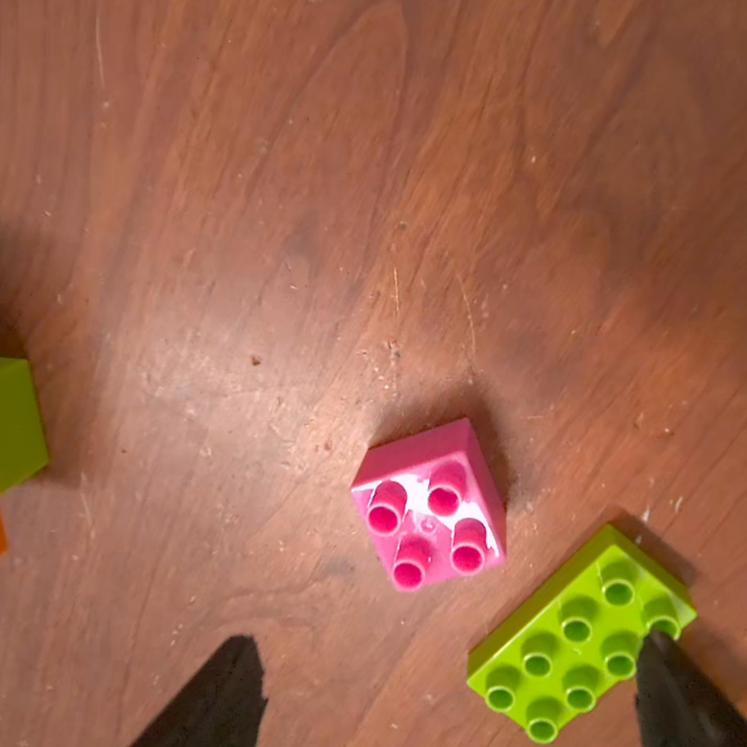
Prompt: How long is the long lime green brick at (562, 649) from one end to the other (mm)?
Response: approx. 63 mm

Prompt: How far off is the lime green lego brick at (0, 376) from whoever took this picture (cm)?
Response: approx. 15.2 cm

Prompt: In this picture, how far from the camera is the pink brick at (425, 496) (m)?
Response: approx. 0.139 m

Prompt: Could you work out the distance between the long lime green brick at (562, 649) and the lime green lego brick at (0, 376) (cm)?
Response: approx. 17.3 cm

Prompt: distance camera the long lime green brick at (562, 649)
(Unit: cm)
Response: approx. 16.0 cm

